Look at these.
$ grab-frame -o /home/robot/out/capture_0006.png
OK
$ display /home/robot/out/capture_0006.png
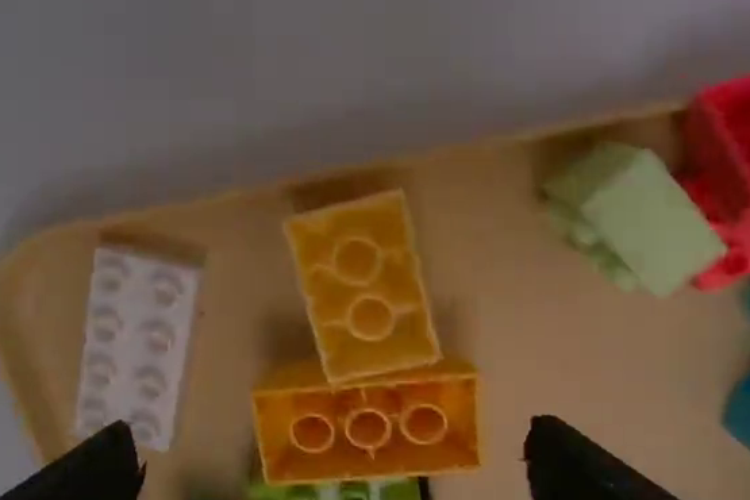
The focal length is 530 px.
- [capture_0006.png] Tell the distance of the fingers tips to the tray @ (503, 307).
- I estimate 9.1 cm.
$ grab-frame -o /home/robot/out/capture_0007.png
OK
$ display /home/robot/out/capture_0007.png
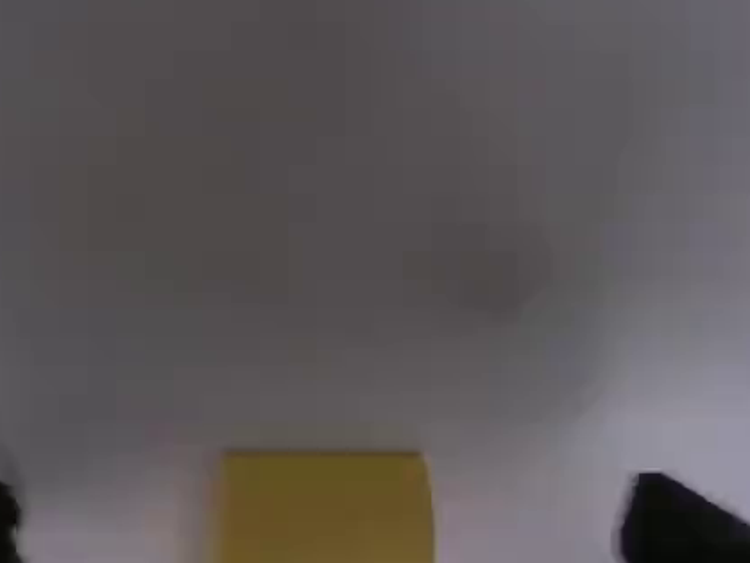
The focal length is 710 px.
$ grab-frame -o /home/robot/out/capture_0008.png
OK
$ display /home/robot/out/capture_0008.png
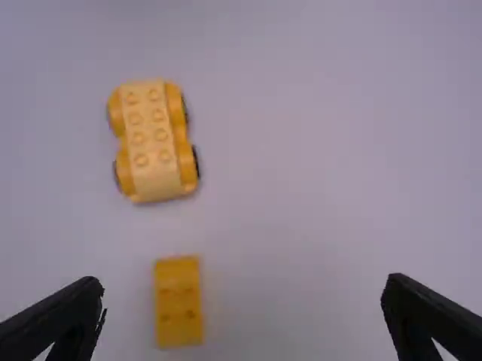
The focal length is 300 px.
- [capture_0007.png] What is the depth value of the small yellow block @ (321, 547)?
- Depth: 10.0 cm.
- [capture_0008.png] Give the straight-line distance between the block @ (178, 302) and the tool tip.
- The fingertips are 13.1 cm from the block @ (178, 302).
